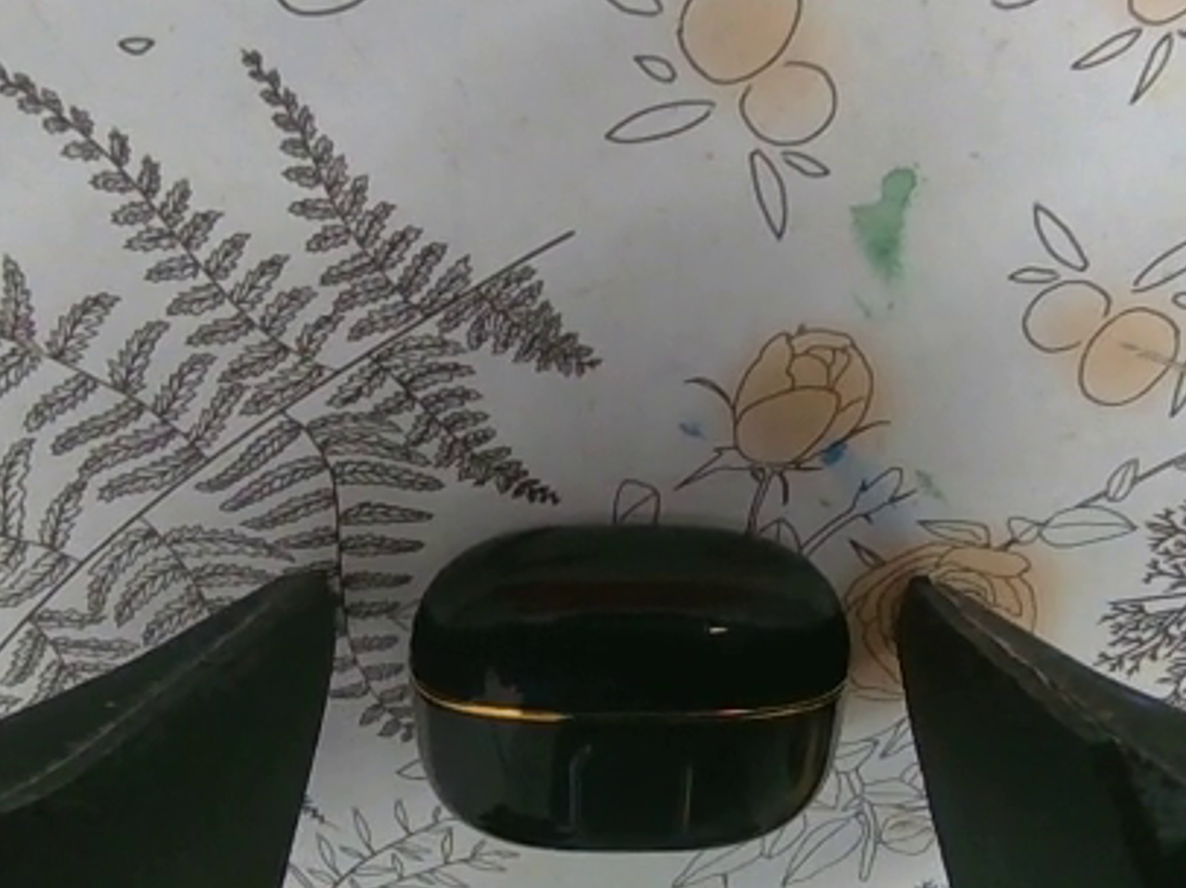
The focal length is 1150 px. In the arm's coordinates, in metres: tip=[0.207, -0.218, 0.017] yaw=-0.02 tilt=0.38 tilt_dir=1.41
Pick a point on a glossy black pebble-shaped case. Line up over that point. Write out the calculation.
Glossy black pebble-shaped case: at (626, 682)
Spot straight below the gripper: (615, 604)
Error right in the picture ~ 0.001 m
Error up in the picture ~ 0.000 m
Picture right, in the arm's axes = (cos(yaw), sin(yaw)) = (cos(-0.02), sin(-0.02)) = (1.000, -0.020)
Picture up, in the arm's axes = (-sin(yaw), cos(yaw)) = (0.020, 1.000)
Move = error right * picture right + error up * picture up = 0.001 * (1.000, -0.020) + 0.000 * (0.020, 1.000) = (0.001, 0.000) m
Target = tip + move = (0.207, -0.218) + (0.001, 0.000) = (0.208, -0.218) m
Length of the move = sqrt(0.001**2 + 0.000**2) = 0.001 m
Already lined up (within 0.02 m)? 0.001 < 0.02, so yes
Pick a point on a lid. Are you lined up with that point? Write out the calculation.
Lid: at (606, 617)
Spot straight below the gripper: (615, 604)
Error right in the picture ~ -0.002 m
Error up in the picture ~ 0.009 m
Picture right, in the arm's axes = (cos(yaw), sin(yaw)) = (cos(-0.02), sin(-0.02)) = (1.000, -0.020)
Picture up, in the arm's axes = (-sin(yaw), cos(yaw)) = (0.020, 1.000)
Move = error right * picture right + error up * picture up = -0.002 * (1.000, -0.020) + 0.009 * (0.020, 1.000) = (-0.002, 0.009) m
Target = tip + move = (0.207, -0.218) + (-0.002, 0.009) = (0.205, -0.209) m
Length of the move = sqrt((-0.002)**2 + 0.009**2) = 0.009 m
Lined up (within 0.02 m)? 0.009 < 0.02, so yes
